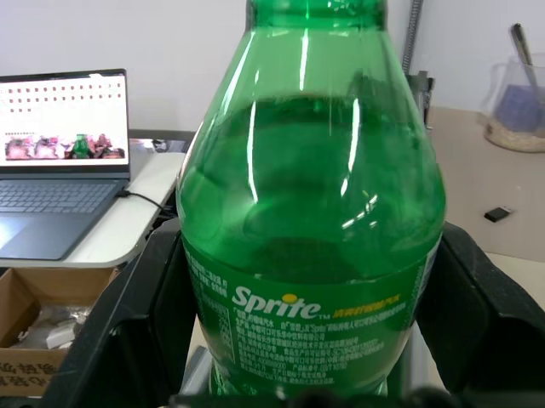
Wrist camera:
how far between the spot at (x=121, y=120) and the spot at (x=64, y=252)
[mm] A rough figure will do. 285 millimeters
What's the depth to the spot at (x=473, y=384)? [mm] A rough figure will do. 66 millimeters
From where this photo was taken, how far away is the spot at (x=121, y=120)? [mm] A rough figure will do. 668 millimeters
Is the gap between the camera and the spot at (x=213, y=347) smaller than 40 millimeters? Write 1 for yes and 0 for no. 0
